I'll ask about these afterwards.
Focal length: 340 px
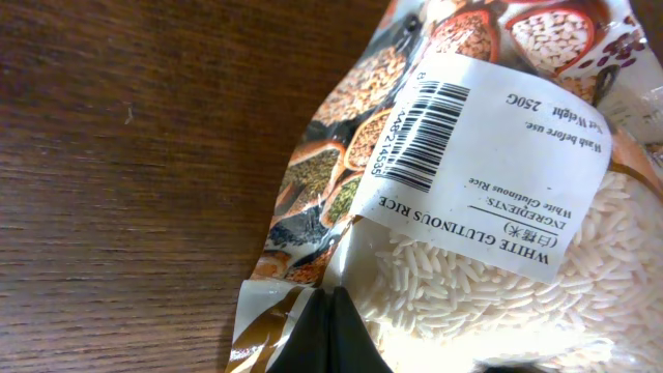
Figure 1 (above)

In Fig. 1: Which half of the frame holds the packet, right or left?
Right
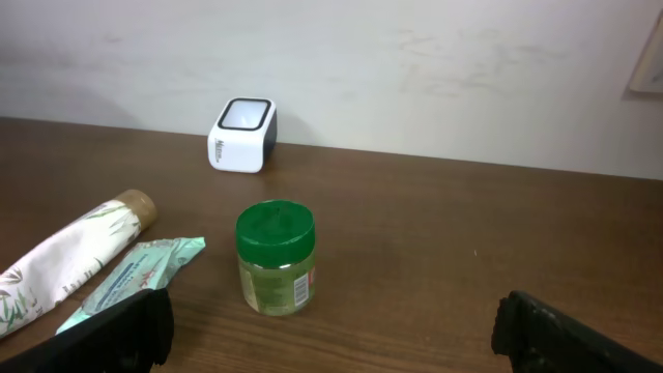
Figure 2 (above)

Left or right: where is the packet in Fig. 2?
Left
